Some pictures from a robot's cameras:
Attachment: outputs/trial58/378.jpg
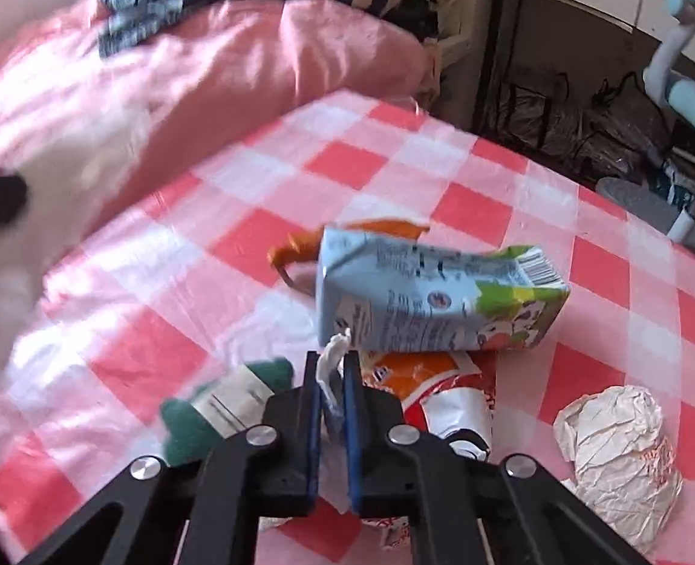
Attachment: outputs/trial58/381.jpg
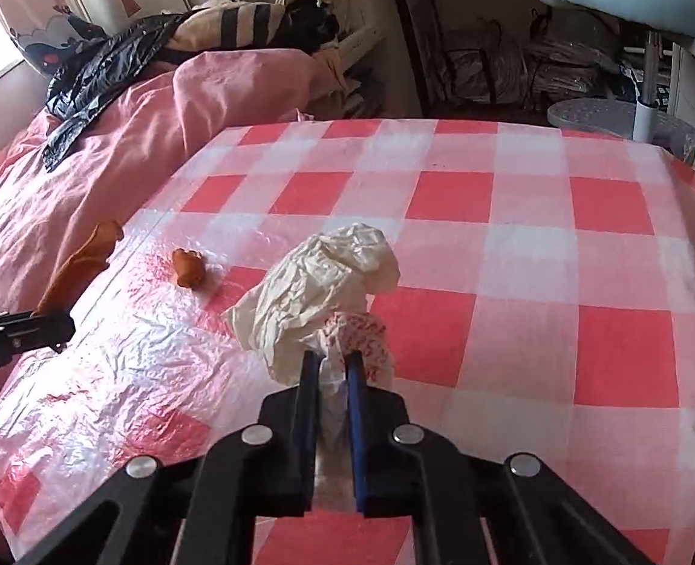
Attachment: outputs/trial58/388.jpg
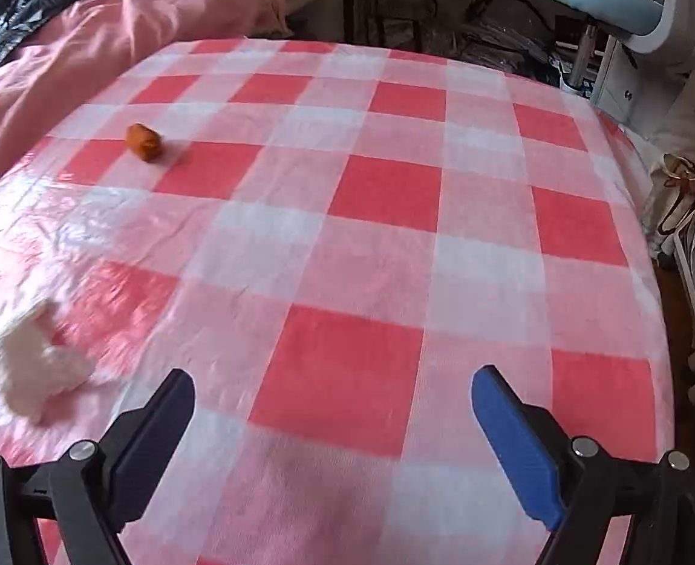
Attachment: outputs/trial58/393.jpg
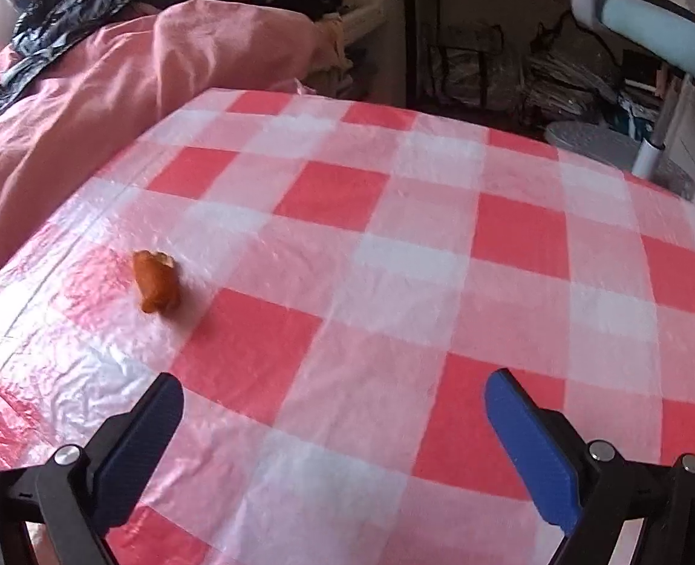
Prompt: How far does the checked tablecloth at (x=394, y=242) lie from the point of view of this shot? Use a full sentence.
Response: The range from the camera to the checked tablecloth at (x=394, y=242) is 191 mm.

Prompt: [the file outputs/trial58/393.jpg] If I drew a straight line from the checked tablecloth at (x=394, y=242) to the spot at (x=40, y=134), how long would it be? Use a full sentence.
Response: The Euclidean distance from the checked tablecloth at (x=394, y=242) to the spot at (x=40, y=134) measures 334 mm.

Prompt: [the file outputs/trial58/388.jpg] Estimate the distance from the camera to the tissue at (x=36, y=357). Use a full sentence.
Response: The z-distance from the camera to the tissue at (x=36, y=357) is 118 mm.

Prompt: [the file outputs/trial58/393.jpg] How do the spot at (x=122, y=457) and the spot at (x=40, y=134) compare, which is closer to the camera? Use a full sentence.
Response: Measured from the camera, the closer of the spot at (x=122, y=457) and the spot at (x=40, y=134) is the spot at (x=122, y=457).

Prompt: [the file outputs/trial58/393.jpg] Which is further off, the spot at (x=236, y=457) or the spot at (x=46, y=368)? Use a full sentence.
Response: Comparing how far the spot at (x=236, y=457) and the spot at (x=46, y=368) are from the camera, the farther is the spot at (x=46, y=368).

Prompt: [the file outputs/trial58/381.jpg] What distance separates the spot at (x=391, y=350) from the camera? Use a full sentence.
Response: Looking through the camera, the spot at (x=391, y=350) is about 184 mm away.

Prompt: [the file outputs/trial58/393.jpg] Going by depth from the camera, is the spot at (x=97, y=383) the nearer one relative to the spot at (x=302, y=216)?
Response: yes

